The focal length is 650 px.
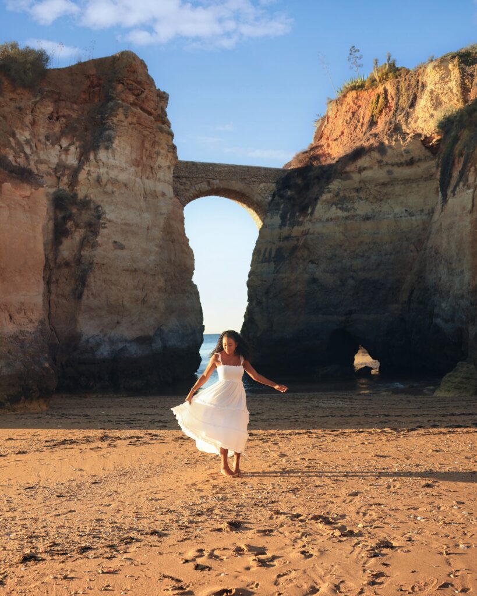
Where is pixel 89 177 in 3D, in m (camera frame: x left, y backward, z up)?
(3.55, -15.59, 2.89)

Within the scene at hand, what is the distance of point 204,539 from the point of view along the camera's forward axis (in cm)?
404

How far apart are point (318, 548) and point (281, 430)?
16.3 ft

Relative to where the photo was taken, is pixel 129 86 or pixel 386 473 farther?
pixel 129 86

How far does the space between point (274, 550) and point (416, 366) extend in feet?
54.1

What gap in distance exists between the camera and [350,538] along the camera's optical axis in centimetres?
402

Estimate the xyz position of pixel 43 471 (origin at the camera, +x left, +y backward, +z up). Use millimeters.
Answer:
(1876, -6273, -1666)

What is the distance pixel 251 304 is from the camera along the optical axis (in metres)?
22.5

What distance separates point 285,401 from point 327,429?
4.72 meters

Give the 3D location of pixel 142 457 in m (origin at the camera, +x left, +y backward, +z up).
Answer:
(1.01, -6.92, -1.69)

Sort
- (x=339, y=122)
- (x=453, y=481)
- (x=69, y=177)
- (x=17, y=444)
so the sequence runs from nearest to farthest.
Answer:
(x=453, y=481), (x=17, y=444), (x=69, y=177), (x=339, y=122)

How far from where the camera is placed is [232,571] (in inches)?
139

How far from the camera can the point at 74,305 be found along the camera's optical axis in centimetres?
1518

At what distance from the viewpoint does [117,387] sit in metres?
15.7

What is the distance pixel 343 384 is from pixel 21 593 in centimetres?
1532

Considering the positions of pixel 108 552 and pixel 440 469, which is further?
pixel 440 469

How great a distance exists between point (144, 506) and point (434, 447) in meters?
3.64

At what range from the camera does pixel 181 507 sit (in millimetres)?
4836

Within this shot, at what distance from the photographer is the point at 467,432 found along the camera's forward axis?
26.6 ft

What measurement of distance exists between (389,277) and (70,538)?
17282 mm

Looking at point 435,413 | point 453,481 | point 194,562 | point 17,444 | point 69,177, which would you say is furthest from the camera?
point 69,177

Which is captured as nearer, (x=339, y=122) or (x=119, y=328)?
(x=119, y=328)

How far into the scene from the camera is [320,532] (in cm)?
413
